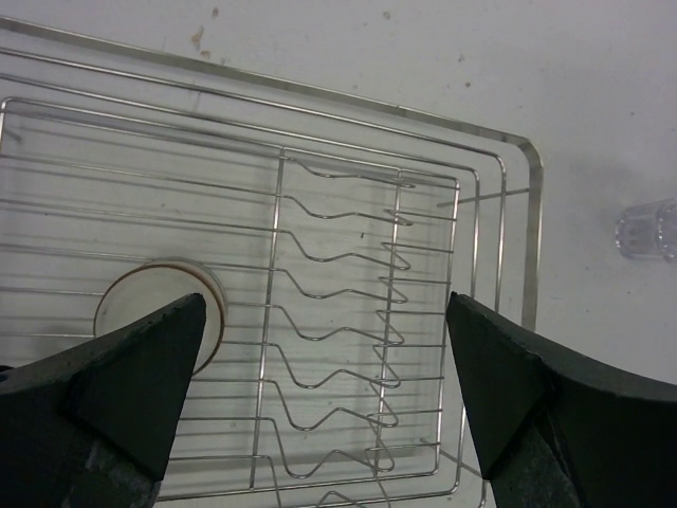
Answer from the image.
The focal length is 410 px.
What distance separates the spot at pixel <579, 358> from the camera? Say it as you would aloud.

Nine centimetres

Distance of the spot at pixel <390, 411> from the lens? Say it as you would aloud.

Thirty-nine centimetres

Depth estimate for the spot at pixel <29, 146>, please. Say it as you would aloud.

Thirty centimetres

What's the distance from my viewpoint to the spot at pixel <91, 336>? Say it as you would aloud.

Thirty-one centimetres

